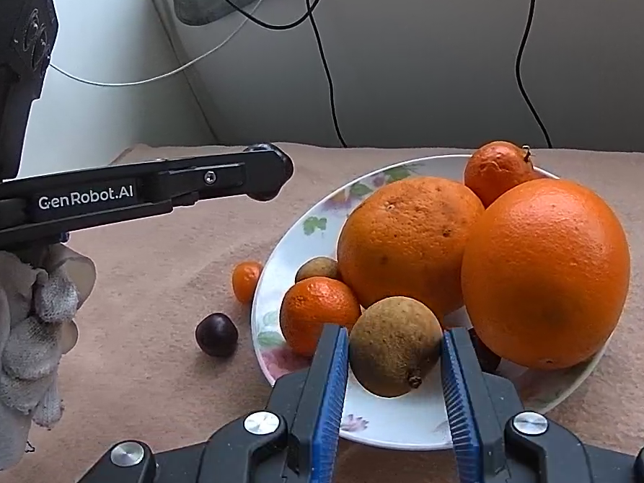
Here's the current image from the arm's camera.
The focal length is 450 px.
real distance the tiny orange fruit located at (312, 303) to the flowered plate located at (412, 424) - 6.5 cm
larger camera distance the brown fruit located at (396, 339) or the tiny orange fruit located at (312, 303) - the tiny orange fruit
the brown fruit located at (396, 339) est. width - 2.4 cm
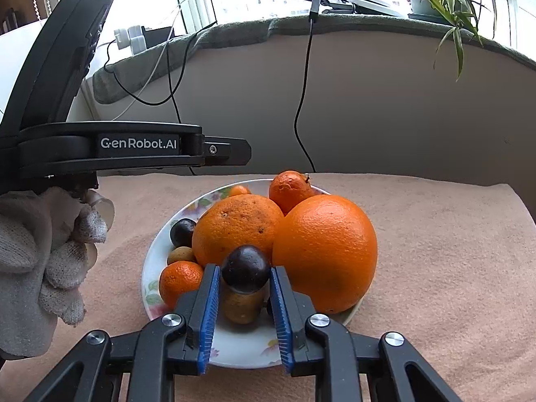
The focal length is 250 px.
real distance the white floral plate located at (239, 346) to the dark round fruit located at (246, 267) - 6.5 cm
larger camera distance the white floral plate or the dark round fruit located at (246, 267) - the white floral plate
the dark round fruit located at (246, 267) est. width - 2.3 cm
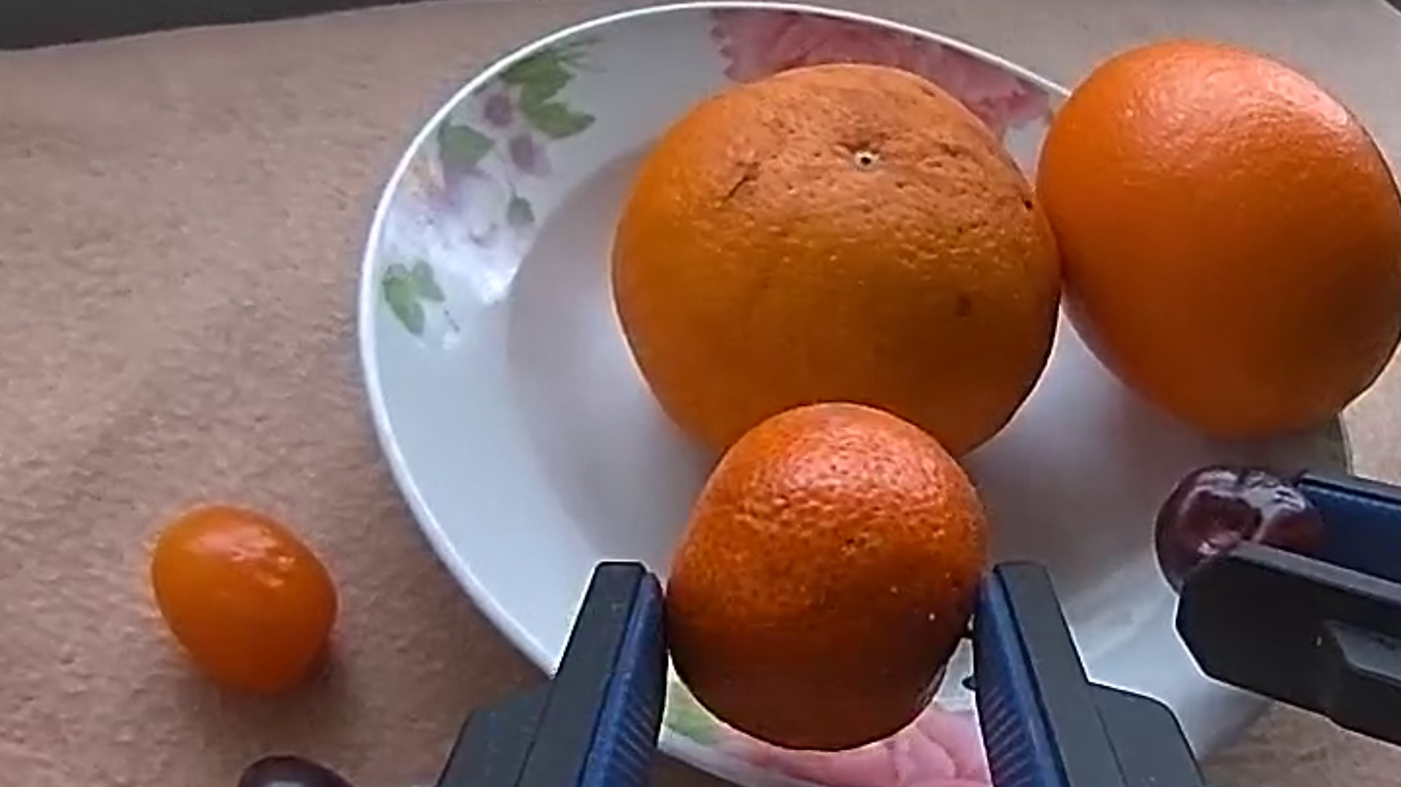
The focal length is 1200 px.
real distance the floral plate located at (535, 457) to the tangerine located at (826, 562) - 7.9 cm
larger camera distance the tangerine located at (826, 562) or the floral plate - the floral plate
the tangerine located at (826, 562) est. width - 3.0 cm
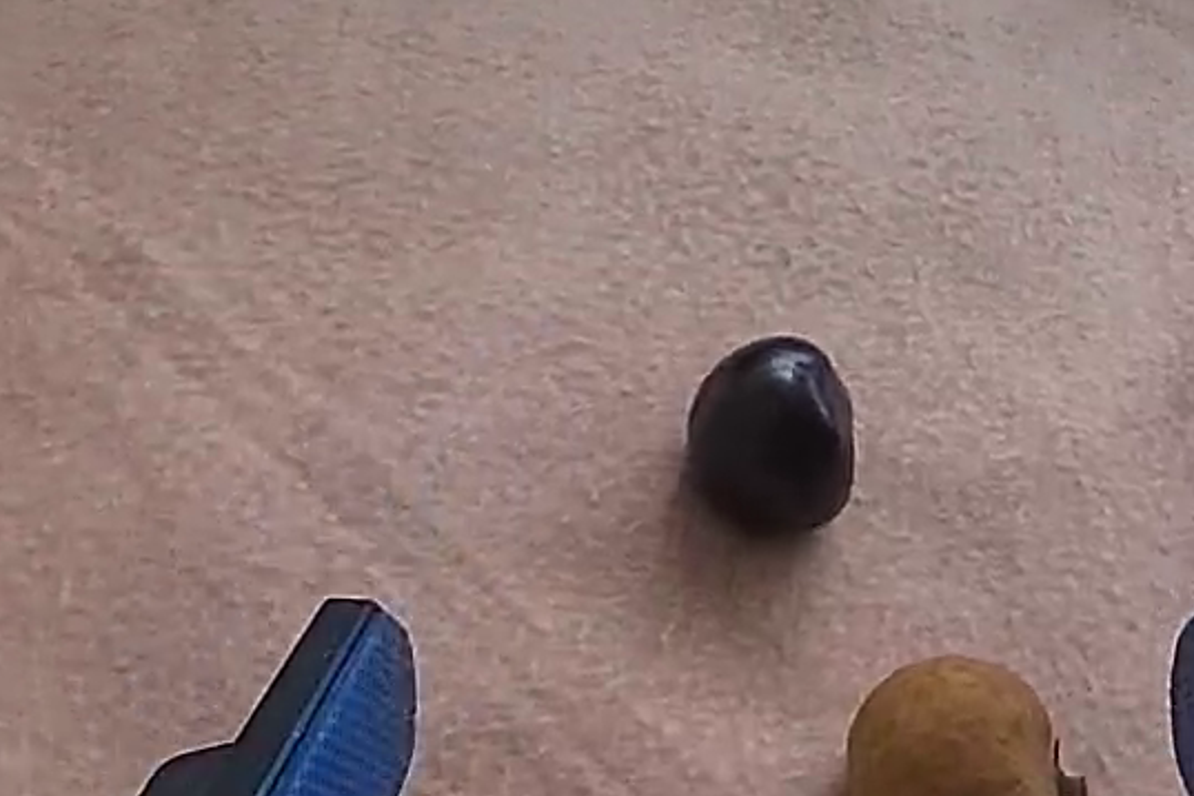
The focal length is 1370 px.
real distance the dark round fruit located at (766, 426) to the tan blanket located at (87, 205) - 11.3 cm
